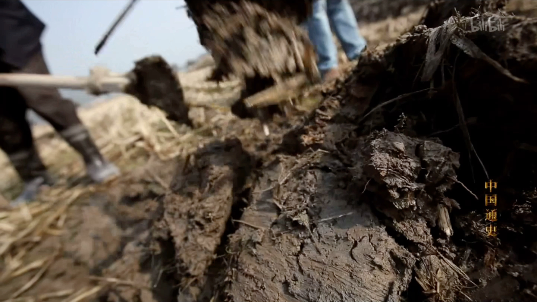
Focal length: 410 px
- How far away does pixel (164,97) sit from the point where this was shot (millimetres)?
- 1625 millimetres
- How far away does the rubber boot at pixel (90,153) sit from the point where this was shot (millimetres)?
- 2261 millimetres
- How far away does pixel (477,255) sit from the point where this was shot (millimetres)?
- 1003 millimetres
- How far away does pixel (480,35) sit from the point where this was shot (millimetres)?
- 1041 millimetres
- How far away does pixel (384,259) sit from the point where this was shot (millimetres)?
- 1003 millimetres
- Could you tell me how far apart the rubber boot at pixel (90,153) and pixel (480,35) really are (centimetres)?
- 196.1 centimetres
